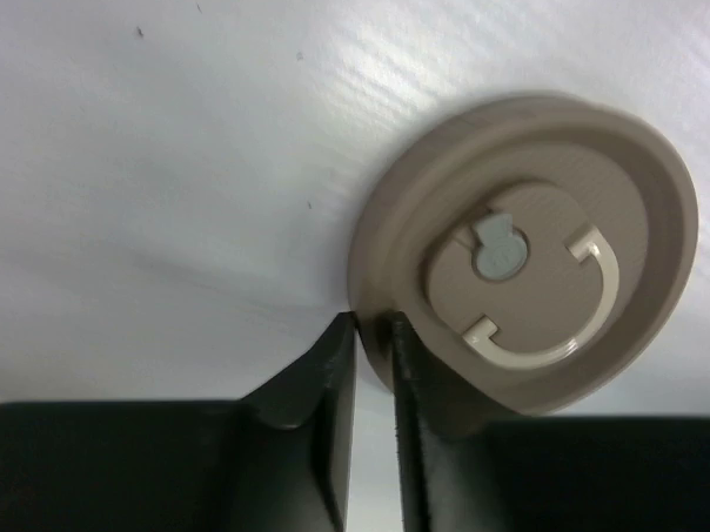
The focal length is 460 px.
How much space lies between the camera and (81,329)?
0.14 meters

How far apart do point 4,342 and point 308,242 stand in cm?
9.8

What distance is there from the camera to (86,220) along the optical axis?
0.425 feet

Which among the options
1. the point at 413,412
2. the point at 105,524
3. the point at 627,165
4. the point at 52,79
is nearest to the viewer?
the point at 105,524

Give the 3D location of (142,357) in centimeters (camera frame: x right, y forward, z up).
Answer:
(-7.0, 15.3, -3.0)

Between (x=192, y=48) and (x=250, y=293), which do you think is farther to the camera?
(x=250, y=293)

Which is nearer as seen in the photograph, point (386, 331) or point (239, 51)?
point (239, 51)

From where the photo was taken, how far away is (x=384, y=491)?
0.21m

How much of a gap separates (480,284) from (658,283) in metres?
0.07

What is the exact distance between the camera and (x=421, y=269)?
14.4 cm

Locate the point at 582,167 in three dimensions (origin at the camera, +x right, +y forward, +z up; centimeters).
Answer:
(6.9, 13.6, 3.0)

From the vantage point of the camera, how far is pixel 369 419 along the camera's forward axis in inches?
7.23

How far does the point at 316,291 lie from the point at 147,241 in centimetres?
5.3

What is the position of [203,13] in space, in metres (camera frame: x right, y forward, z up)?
(-0.037, 0.111, 0.061)

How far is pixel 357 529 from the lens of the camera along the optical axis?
21.6 centimetres

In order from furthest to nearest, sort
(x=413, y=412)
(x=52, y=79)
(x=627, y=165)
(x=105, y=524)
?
1. (x=627, y=165)
2. (x=52, y=79)
3. (x=413, y=412)
4. (x=105, y=524)

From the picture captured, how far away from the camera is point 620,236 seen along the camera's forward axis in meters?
0.15

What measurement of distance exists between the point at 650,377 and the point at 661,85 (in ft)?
0.42

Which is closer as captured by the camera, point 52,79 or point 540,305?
point 52,79

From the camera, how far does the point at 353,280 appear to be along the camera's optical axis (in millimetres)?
143

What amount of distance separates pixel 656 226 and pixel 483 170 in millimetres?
68

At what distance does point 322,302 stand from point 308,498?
0.10 m

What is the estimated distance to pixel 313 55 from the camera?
0.12 meters
